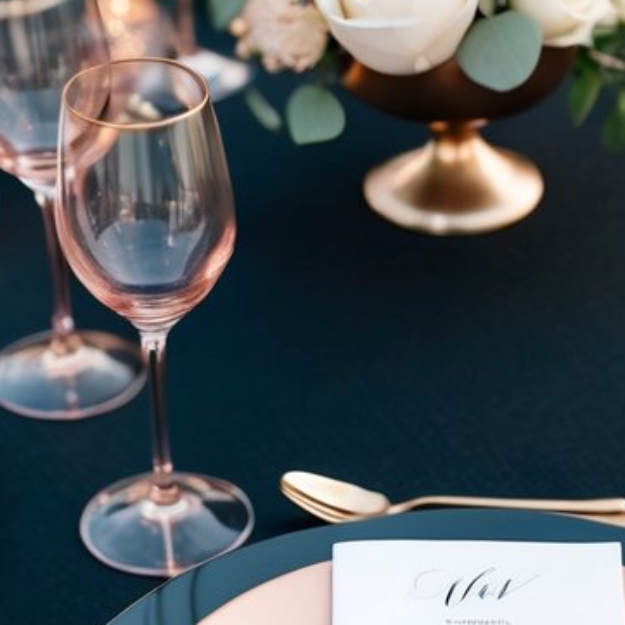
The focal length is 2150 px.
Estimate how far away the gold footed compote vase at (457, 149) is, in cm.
152.0
